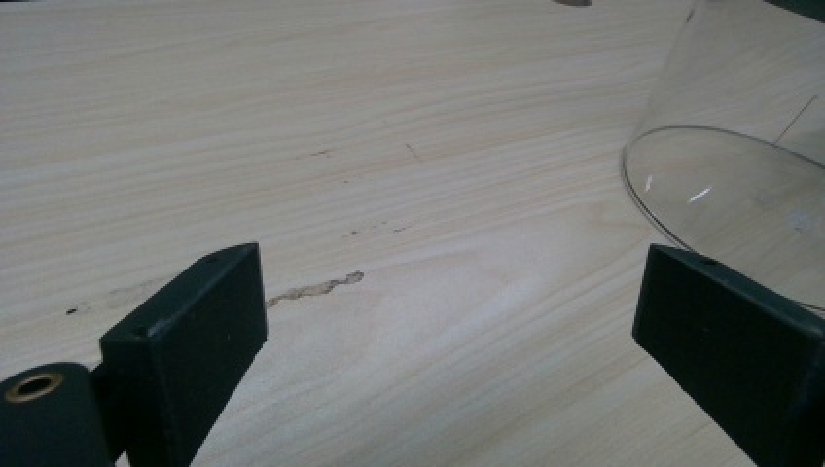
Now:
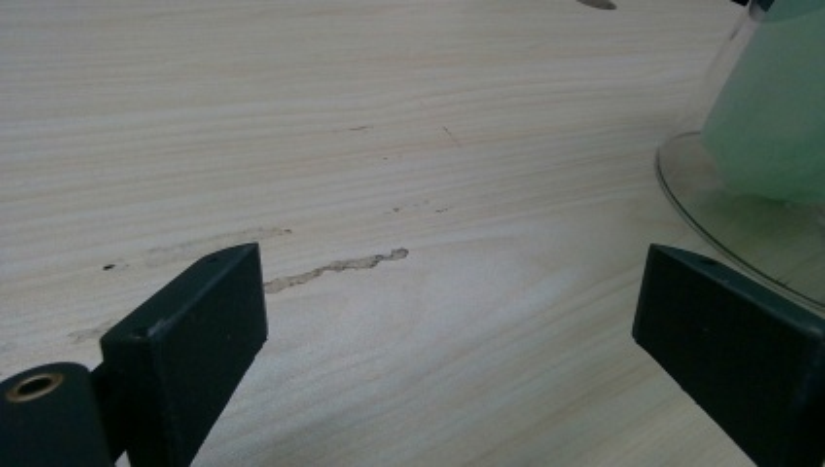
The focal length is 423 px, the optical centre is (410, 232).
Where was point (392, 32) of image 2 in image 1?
[360, 50]
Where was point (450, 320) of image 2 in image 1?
[402, 341]
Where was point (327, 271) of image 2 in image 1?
[282, 300]
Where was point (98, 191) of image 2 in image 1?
[65, 236]
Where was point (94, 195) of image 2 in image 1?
[61, 241]
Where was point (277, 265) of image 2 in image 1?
hidden
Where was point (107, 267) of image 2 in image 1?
[70, 311]
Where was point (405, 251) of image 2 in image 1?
[360, 275]
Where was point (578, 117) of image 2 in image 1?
[545, 122]
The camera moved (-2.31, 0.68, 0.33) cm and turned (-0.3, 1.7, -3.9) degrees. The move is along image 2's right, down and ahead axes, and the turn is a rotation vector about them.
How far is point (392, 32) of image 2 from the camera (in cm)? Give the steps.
Match in image 1: (360, 50)
Lens distortion: small
With the camera's turn undone = (360, 50) rotated by (0.3, -1.7, 3.9) degrees = (360, 43)
Parallax in x = 360 − 392 = -32 px
Pixels from centre = 360 − 410 = -50 px
Depth = (focal length × move right − pixels from centre × move ahead) / parallax = (423 × (-2.31) − (-50) × 0.33) / (-32) = (-977.13 − (-16.5)) / (-32) = -960.63 / (-32) = 30.0 cm
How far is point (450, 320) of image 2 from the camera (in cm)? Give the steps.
Match in image 1: (402, 341)
Lens distortion: small
With the camera's turn undone = (402, 341) rotated by (0.3, -1.7, 3.9) degrees = (382, 338)
Parallax in x = 382 − 450 = -68 px
Pixels from centre = 382 − 410 = -28 px
Depth = (focal length × move right − pixels from centre × move ahead) / parallax = (423 × (-2.31) − (-28) × 0.33) / (-68) = (-977.13 − (-9.24)) / (-68) = -967.89 / (-68) = 14.2 cm
